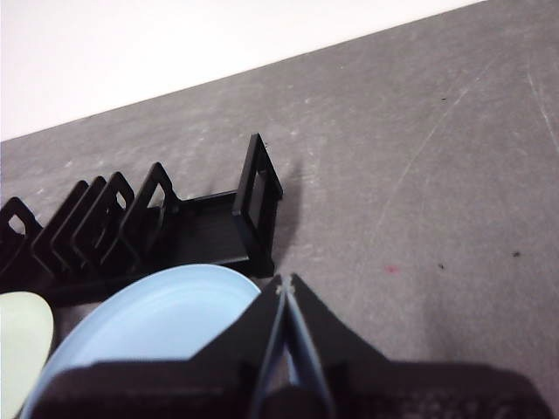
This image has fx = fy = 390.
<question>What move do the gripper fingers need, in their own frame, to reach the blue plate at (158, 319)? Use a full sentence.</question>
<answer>To land the fingertips on the blue plate at (158, 319), translate the gripper 11.1 cm left, 14.1 cm down and 17.0 cm forward.</answer>
